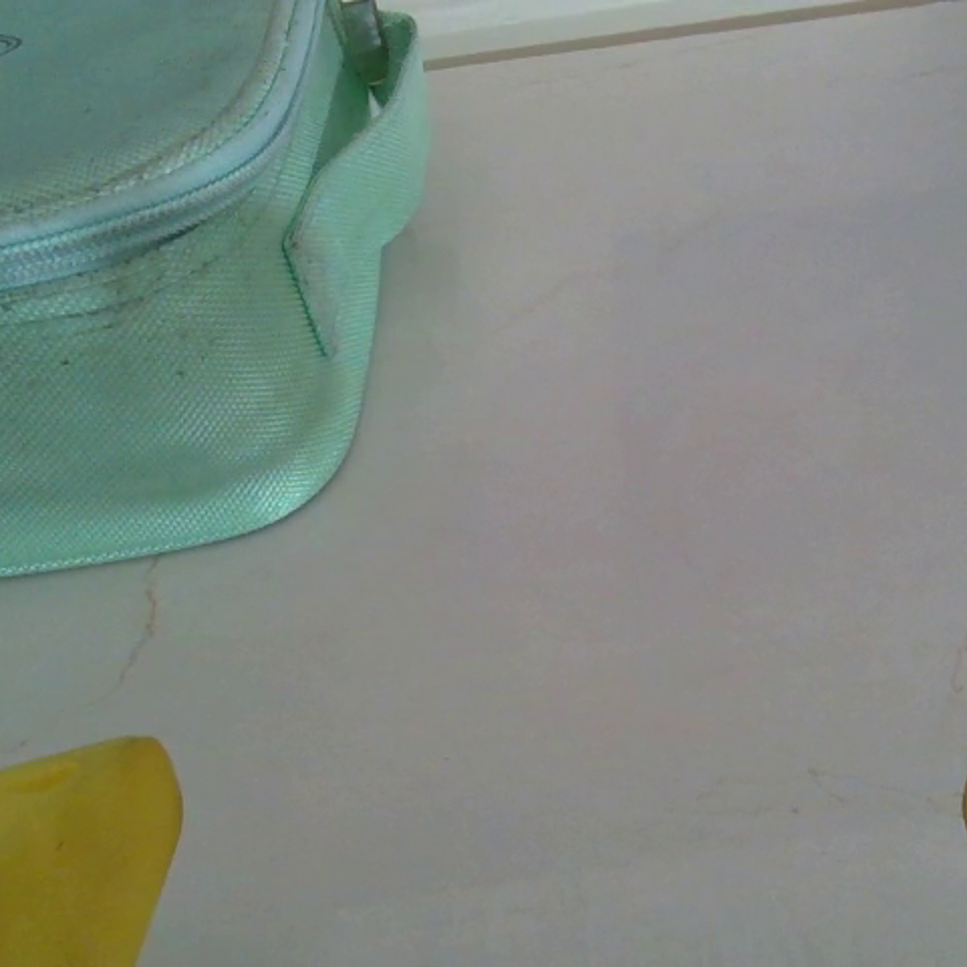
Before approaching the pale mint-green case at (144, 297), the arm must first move 0.083 m to the left and 0.038 m up.
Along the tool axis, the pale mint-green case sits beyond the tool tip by 0.085 m.
